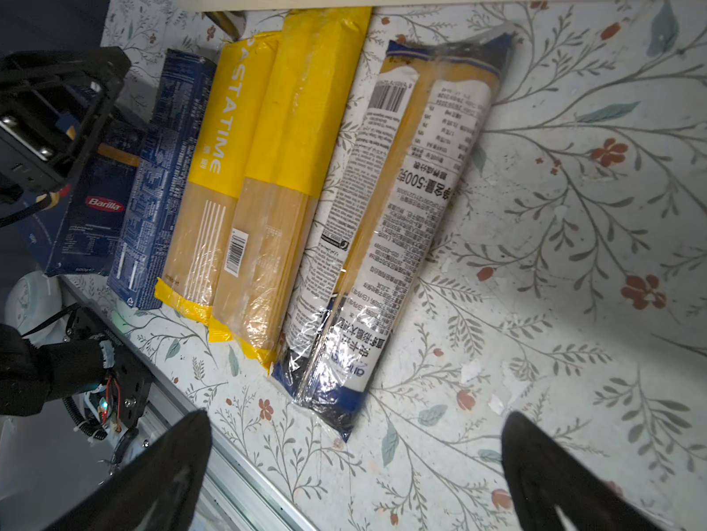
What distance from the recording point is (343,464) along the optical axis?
242 mm

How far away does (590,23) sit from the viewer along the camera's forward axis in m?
0.178

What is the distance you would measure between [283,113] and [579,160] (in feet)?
0.731

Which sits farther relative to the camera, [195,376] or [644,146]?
[195,376]

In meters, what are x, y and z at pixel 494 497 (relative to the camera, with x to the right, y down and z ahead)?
(0.090, 0.137, 0.189)

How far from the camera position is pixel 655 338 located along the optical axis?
0.157 metres

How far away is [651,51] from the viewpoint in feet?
0.535

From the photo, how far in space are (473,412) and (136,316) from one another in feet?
1.362

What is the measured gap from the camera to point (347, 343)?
0.217 metres

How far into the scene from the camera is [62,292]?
51.0cm

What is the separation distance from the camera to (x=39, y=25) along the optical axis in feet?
1.500

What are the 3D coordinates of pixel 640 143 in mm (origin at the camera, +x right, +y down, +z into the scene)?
(162, -64, 164)

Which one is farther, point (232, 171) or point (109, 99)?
point (232, 171)

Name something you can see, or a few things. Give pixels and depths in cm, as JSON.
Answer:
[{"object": "grey-and-dark-blue bag", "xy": [397, 221], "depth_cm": 20.5}]

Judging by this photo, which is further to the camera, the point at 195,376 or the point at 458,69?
the point at 195,376

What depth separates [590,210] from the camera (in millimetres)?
173

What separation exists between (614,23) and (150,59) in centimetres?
51.9

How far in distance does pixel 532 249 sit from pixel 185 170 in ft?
1.121
